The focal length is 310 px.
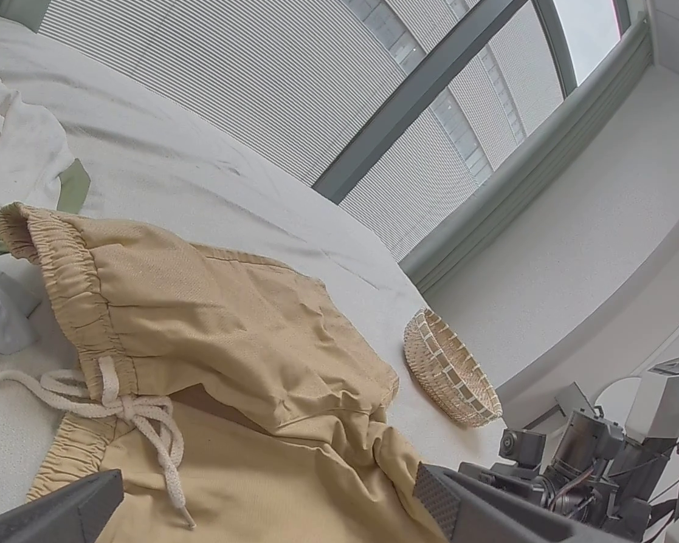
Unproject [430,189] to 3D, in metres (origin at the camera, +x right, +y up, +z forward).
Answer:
(0.503, 0.445, 1.738)

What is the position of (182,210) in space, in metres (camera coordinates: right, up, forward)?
(-0.207, 0.088, 0.387)

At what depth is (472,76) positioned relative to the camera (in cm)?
139.2

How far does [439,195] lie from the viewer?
1.80m

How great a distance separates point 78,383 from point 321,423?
0.19 m

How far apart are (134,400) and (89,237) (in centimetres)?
10.0

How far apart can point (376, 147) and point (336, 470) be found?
1393 mm

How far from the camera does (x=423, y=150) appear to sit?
1.55 meters

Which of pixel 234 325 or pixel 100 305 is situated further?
pixel 234 325

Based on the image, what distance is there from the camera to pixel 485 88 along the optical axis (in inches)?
57.55

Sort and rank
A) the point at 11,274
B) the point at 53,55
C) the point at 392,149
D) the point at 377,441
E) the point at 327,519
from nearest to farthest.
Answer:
the point at 11,274
the point at 327,519
the point at 377,441
the point at 53,55
the point at 392,149

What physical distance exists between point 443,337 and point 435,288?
1404mm

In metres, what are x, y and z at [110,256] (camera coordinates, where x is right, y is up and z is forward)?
(-0.122, 0.012, 0.142)

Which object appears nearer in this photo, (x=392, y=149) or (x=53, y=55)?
(x=53, y=55)

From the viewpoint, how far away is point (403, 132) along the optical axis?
1.41m

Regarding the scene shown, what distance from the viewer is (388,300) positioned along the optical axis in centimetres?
85.2

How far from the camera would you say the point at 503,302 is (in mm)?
1906

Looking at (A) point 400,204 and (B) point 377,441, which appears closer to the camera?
(B) point 377,441

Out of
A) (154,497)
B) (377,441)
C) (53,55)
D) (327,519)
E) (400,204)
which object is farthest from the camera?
(400,204)

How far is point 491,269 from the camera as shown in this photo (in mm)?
2001

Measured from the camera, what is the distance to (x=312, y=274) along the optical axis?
1.856 ft

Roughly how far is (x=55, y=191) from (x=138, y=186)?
0.467 ft

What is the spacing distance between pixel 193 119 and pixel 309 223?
484 millimetres
